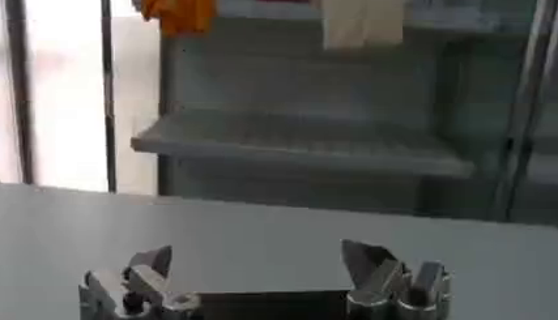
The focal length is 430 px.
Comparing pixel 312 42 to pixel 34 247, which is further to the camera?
pixel 312 42

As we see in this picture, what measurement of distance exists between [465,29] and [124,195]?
929 mm

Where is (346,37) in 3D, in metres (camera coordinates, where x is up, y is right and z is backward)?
(0.297, 0.162, -1.062)

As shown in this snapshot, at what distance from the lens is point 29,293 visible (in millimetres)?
373

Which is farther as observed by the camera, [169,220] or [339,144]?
[339,144]

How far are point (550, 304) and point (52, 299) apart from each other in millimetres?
468

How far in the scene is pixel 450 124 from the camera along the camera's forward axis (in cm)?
143.7

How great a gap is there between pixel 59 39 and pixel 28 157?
54.0 cm

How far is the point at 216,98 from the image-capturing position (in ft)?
4.894

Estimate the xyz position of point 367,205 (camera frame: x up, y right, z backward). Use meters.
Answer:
(-0.161, 0.310, -1.549)

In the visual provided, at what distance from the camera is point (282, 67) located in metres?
1.452

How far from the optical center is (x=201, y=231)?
518mm

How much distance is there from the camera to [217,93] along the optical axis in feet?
4.865

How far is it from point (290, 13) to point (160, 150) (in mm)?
487

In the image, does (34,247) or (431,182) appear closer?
(34,247)

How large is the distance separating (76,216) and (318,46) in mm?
1073

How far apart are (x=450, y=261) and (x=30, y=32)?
1.808 m

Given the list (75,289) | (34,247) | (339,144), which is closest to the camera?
(75,289)

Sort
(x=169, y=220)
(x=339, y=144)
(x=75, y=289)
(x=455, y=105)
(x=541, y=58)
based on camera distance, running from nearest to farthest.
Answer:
1. (x=75, y=289)
2. (x=169, y=220)
3. (x=541, y=58)
4. (x=339, y=144)
5. (x=455, y=105)

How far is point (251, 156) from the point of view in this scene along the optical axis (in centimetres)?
113.4

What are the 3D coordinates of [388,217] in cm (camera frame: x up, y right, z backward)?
(-7.9, 14.9, -60.4)

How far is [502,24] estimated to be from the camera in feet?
3.538

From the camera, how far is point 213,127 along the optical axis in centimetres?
130.2
